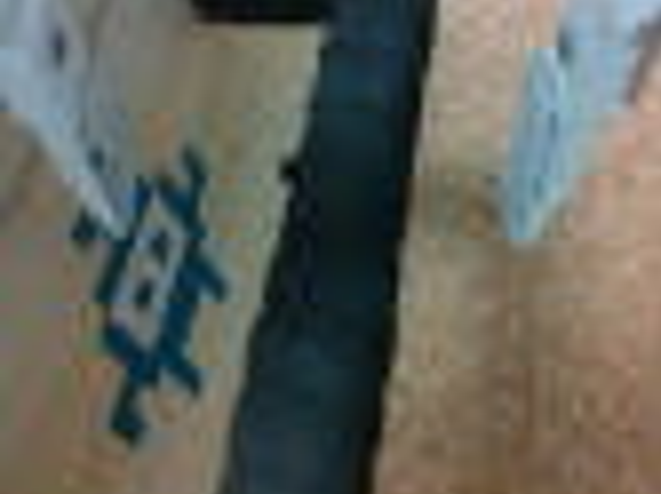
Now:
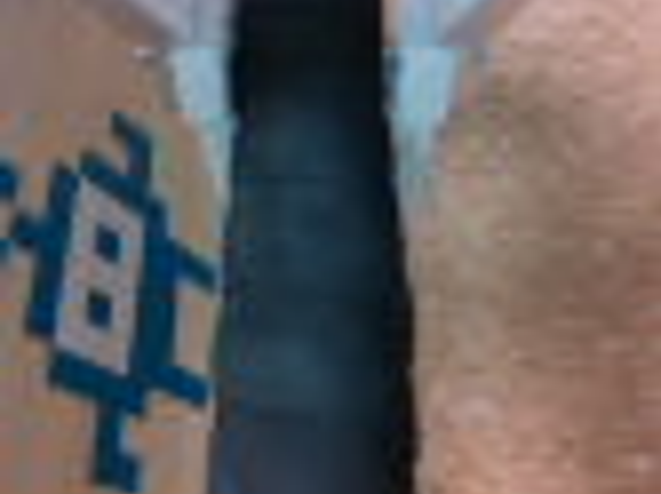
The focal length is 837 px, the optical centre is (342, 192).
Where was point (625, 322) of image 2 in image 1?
out of view
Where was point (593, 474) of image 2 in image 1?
out of view
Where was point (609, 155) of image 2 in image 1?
out of view
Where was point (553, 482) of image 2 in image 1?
out of view
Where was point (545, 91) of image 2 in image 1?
out of view
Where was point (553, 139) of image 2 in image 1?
out of view
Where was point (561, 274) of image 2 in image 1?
out of view
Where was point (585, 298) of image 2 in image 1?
out of view
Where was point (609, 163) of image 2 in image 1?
out of view
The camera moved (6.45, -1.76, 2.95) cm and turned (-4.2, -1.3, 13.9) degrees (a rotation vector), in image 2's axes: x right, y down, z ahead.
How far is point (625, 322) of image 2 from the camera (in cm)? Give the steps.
Match in image 1: out of view, so can't triangulate
Depth ≈ 25.8 cm
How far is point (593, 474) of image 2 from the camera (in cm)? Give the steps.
Match in image 1: out of view, so can't triangulate
Depth ≈ 24.4 cm
